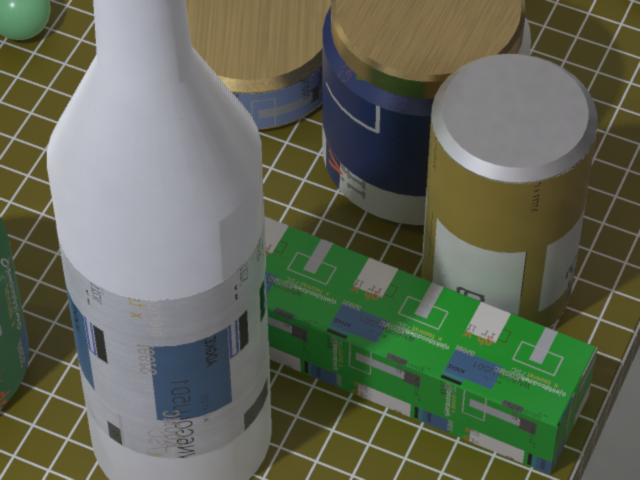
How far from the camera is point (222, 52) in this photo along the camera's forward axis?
3.308 feet

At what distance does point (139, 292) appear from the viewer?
0.784 m

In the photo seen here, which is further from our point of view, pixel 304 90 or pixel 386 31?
pixel 304 90

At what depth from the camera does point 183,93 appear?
73.6 centimetres

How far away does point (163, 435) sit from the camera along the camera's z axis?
862 millimetres

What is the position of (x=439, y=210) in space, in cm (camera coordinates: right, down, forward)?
(4.9, -1.2, 90.1)

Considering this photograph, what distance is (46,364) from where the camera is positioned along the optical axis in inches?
37.40

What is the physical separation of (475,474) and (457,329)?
61mm

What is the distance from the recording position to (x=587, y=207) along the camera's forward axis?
1000mm

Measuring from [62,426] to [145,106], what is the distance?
23.9 centimetres

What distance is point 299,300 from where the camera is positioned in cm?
92.2

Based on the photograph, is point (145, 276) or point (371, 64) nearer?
point (145, 276)

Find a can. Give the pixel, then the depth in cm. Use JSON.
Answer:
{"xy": [264, 53], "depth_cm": 100.8}

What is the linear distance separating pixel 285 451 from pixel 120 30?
27.1cm

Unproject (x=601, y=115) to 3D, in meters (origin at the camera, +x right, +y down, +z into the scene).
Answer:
(0.131, -0.058, 1.031)

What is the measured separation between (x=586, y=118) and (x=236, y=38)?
0.674 feet

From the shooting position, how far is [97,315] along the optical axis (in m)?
0.809

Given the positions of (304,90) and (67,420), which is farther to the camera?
(304,90)
